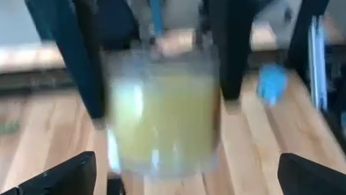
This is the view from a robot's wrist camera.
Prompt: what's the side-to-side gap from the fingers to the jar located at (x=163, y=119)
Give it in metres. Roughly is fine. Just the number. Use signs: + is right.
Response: -0.01

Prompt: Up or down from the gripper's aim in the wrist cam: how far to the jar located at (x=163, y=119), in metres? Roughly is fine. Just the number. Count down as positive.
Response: -0.02

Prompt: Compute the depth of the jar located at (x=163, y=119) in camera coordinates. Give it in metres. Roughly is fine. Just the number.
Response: 0.10

